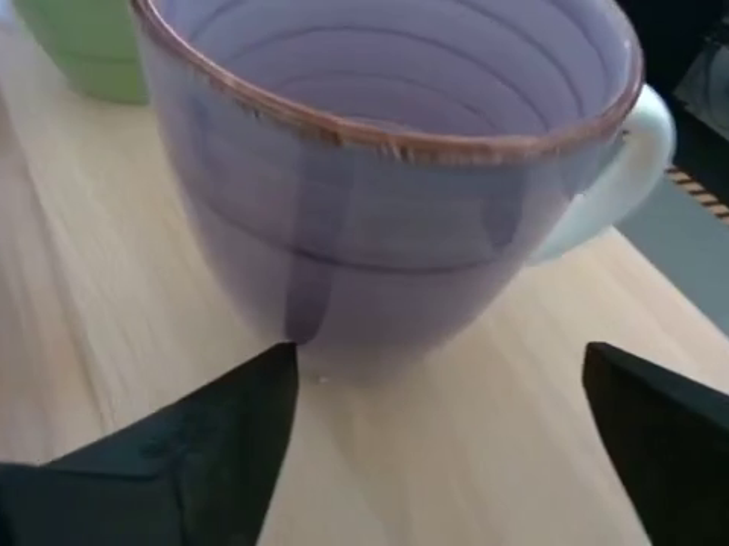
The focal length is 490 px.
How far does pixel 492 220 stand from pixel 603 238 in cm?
15.1

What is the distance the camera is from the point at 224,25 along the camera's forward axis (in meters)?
0.113

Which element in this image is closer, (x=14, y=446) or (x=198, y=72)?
(x=198, y=72)

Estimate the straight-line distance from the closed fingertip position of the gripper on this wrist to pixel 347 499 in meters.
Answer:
0.053

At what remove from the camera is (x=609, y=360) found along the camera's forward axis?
0.092 metres

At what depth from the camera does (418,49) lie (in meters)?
0.128

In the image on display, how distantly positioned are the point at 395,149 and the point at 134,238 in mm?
140

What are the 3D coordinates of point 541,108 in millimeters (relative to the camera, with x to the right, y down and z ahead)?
(41, -38, 112)

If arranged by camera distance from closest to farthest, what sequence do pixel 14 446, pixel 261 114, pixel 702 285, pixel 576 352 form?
pixel 261 114 → pixel 576 352 → pixel 14 446 → pixel 702 285

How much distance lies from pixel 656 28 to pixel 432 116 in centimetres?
222.1

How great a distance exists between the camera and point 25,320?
1.008 feet

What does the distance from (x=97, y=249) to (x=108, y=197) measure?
24mm

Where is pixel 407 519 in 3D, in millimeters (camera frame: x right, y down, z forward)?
(12, 66, 130)

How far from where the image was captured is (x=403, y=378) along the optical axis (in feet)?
0.506

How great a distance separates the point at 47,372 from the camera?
29.0 cm

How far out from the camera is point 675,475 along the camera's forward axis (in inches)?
2.89

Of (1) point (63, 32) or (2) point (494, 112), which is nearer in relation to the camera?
(2) point (494, 112)

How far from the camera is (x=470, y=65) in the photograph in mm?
124

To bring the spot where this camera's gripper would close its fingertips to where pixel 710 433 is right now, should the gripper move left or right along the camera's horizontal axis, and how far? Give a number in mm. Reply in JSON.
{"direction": "right", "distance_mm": 30}

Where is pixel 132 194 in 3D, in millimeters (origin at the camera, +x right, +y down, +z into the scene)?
(-84, -29, 186)

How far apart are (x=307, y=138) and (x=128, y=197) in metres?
0.145

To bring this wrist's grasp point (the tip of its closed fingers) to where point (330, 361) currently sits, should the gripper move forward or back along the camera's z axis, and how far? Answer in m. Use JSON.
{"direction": "forward", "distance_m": 0.019}

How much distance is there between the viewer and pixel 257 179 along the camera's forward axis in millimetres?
74

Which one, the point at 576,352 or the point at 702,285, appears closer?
the point at 576,352

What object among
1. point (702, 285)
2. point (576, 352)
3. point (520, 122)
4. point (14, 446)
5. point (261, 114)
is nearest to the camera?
point (261, 114)

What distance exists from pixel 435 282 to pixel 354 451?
0.072 meters

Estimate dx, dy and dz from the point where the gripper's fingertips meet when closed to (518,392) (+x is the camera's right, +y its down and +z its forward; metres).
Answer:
(0.031, 0.019, 0.048)
